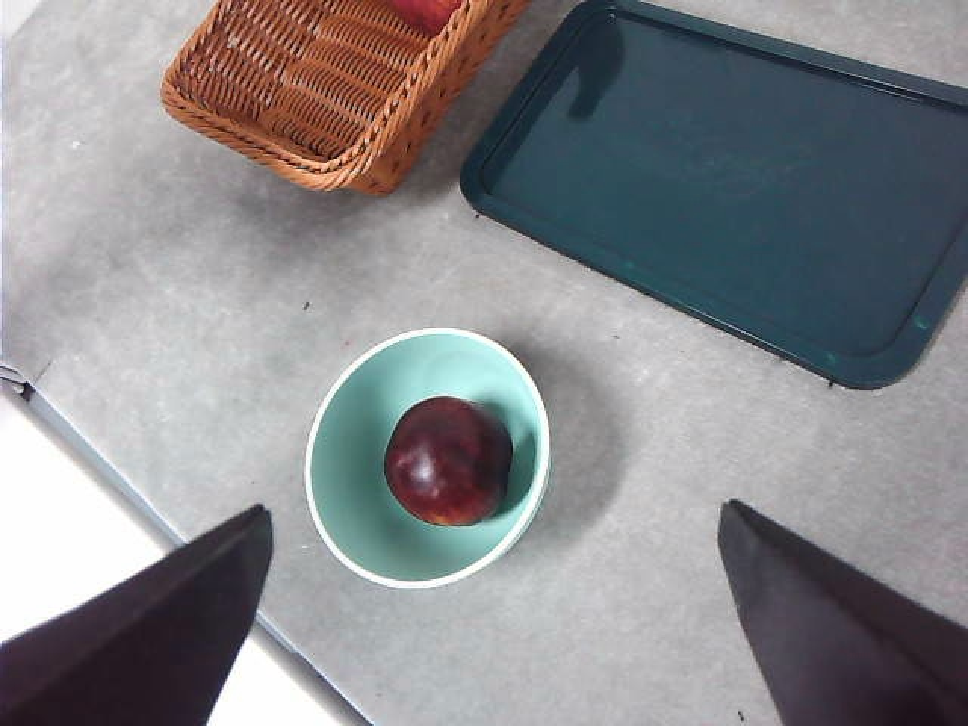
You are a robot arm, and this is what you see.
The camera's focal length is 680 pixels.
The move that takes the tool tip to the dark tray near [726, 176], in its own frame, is twelve centimetres right, three centimetres up and twenty-seven centimetres forward.
